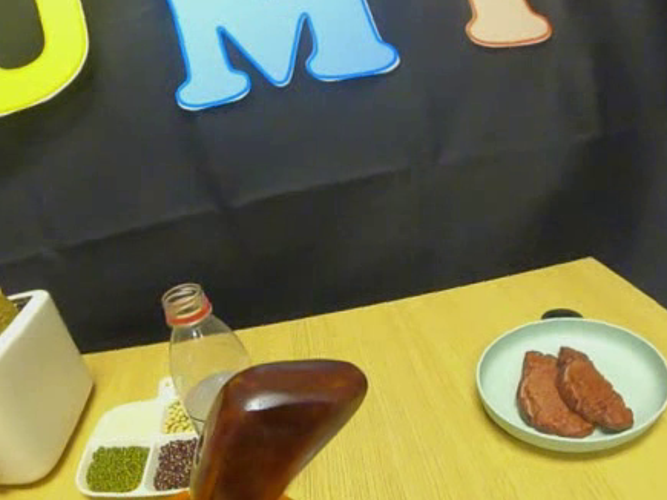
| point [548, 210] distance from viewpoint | 0.781 metres |
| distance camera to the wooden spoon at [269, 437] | 0.085 metres |
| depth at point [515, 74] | 0.713 metres |
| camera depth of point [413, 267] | 0.792 metres |
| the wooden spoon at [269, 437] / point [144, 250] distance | 0.730 metres |
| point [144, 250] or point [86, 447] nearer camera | point [86, 447] |
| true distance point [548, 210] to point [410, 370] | 0.431 metres |
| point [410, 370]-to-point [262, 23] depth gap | 0.122 metres |
